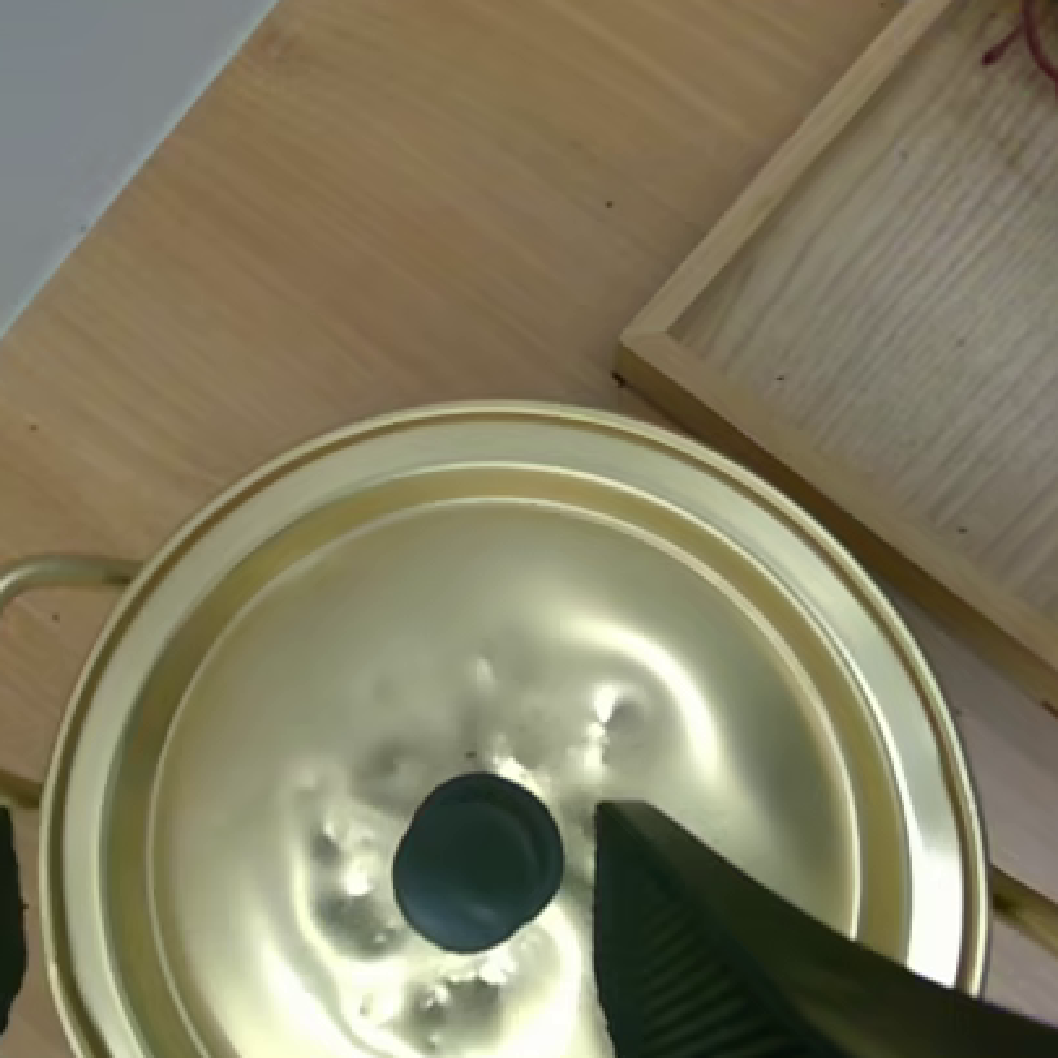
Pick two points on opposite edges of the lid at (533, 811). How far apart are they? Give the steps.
True span ≈ 17.1 cm
Edge pixels: (42, 811), (978, 811)
Apparent span = 978 − 42 = 936 px
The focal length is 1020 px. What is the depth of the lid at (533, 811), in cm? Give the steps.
Distance from the camera = focal length × true span ÷ apparent span = 1020 × 17.1 ÷ 936 = 18.6 cm
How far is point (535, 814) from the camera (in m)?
0.167
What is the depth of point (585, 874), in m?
0.179
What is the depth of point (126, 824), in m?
0.199
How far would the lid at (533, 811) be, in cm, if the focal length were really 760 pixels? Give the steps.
Distance from the camera = focal length × true span ÷ apparent span = 760 × 17.1 ÷ 936 = 13.9 cm
